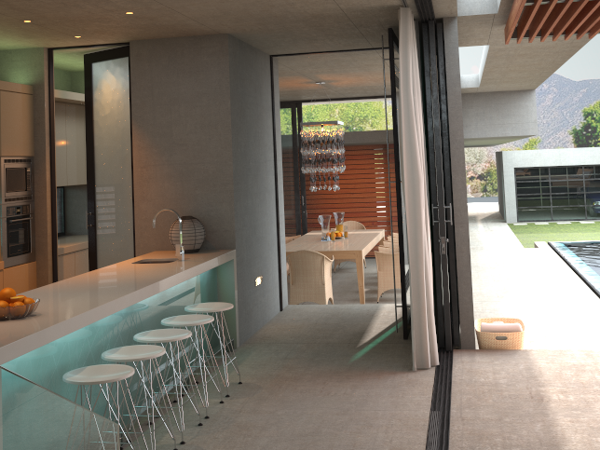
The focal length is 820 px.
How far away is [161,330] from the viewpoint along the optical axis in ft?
18.4

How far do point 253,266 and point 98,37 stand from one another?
2758mm

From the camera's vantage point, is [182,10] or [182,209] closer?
[182,10]

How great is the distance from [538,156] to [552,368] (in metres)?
26.2

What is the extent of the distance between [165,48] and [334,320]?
133 inches

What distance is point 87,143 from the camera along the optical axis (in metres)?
8.72

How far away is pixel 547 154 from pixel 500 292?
68.1 ft

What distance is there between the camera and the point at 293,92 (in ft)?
48.5

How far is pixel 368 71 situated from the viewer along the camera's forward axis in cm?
1165

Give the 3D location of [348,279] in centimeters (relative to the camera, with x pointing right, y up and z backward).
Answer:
(81, -89, -1393)

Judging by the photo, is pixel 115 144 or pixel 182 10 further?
pixel 115 144

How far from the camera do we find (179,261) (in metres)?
7.07

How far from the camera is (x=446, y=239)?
7.33 meters

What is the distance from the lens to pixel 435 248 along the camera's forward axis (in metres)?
7.46

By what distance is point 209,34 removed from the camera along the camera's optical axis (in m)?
7.69

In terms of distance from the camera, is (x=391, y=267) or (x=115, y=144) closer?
(x=115, y=144)

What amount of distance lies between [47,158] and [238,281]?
2282mm

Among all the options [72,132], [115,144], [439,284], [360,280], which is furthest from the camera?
[360,280]

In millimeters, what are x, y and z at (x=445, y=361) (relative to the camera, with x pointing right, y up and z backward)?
(1215, -1117, -7112)

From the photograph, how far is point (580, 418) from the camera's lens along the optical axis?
5521 millimetres

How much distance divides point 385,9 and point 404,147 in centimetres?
119

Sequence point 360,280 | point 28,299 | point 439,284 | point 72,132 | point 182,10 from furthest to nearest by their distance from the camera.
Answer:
point 360,280 → point 72,132 → point 439,284 → point 182,10 → point 28,299

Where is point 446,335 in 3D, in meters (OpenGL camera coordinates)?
(1.27, -0.95, -7.37)
